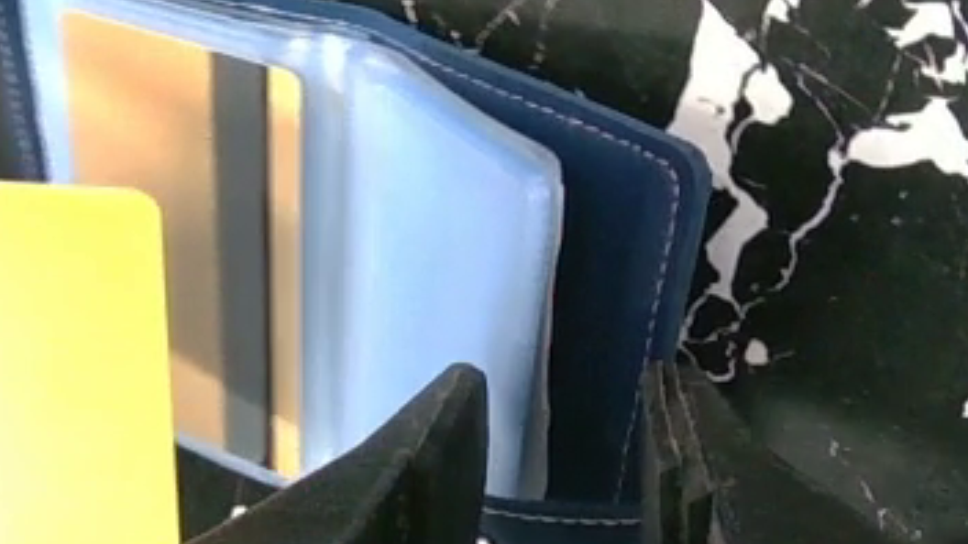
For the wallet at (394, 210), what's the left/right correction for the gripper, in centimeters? 2.5 cm to the left
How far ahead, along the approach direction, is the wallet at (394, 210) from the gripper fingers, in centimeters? 2.8 cm
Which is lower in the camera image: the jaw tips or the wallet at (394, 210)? the jaw tips
